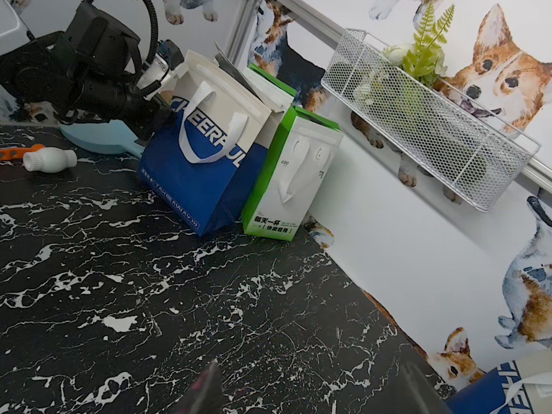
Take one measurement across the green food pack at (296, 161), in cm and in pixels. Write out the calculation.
Physical size ≈ 26.6 cm
Edges: (265, 236), (317, 115)
Apparent size = √((317 − 265)² + (236 − 115)²) = 132 px
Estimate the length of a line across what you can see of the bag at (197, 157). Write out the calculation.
Physical size ≈ 25.9 cm
Edges: (174, 209), (234, 80)
Apparent size = √((234 − 174)² + (209 − 80)²) = 142 px
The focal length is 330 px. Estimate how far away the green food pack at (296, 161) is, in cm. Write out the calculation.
Distance from the camera = focal length × physical size ÷ apparent size = 330 × 26.6 ÷ 132 = 66.5 cm
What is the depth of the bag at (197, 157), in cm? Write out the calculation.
Distance from the camera = focal length × physical size ÷ apparent size = 330 × 25.9 ÷ 142 = 60.2 cm
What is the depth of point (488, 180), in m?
0.515
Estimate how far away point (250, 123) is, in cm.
56.3
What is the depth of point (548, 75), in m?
0.559
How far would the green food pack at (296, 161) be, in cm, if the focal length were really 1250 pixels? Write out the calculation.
Distance from the camera = focal length × physical size ÷ apparent size = 1250 × 26.6 ÷ 132 = 251.9 cm
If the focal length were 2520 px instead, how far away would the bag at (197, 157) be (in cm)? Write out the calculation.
Distance from the camera = focal length × physical size ÷ apparent size = 2520 × 25.9 ÷ 142 = 459.6 cm
